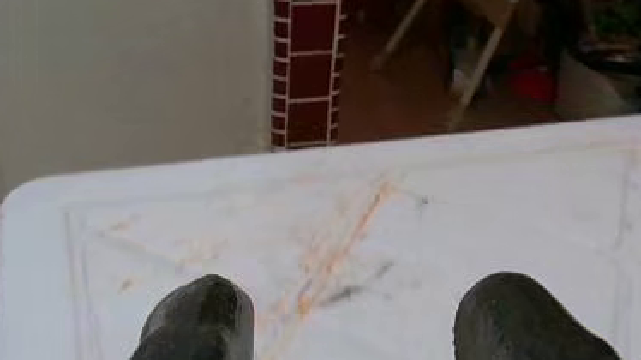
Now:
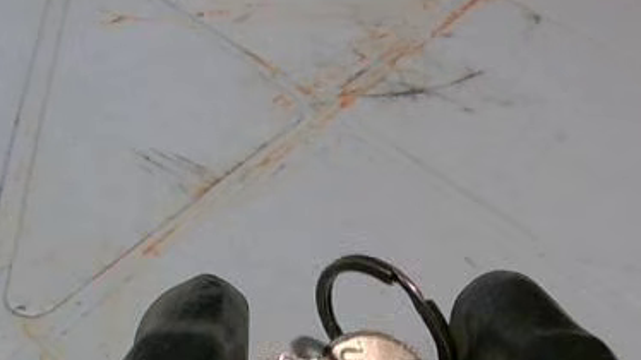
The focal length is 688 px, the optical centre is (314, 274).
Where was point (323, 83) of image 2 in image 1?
[284, 299]
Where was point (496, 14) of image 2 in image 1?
[395, 206]
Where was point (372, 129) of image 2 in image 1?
[326, 330]
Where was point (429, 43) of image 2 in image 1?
[351, 246]
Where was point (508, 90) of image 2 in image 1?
[414, 271]
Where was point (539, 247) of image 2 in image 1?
out of view
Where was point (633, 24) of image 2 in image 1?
[497, 187]
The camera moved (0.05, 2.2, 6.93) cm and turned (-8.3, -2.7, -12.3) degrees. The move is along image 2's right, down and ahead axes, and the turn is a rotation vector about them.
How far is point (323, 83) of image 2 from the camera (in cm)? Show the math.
Same point in image 1: (284, 299)
Lens distortion: small
Without the rotation = (284, 299) rotated by (8.3, 2.7, 12.3) degrees = (322, 196)
Parallax in y = 196 − 83 = 113 px
Pixels from centre = 196 − 274 = -78 px
Depth = (focal length × move down − pixels from centre × move ahead) / parallax = (688 × 2.2 − (-78) × 6.93) / 113 = (1513.6 − (-540.54)) / 113 = 2054.14 / 113 = 18.2 cm
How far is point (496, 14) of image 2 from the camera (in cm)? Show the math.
Same point in image 1: (395, 206)
Lens distortion: small
Without the rotation = (395, 206) rotated by (8.3, 2.7, 12.3) degrees = (454, 126)
Parallax in y = 126 − 14 = 112 px
Pixels from centre = 126 − 274 = -148 px
Depth = (focal length × move down − pixels from centre × move ahead) / parallax = (688 × 2.2 − (-148) × 6.93) / 112 = (1513.6 − (-1025.64)) / 112 = 2539.24 / 112 = 22.7 cm
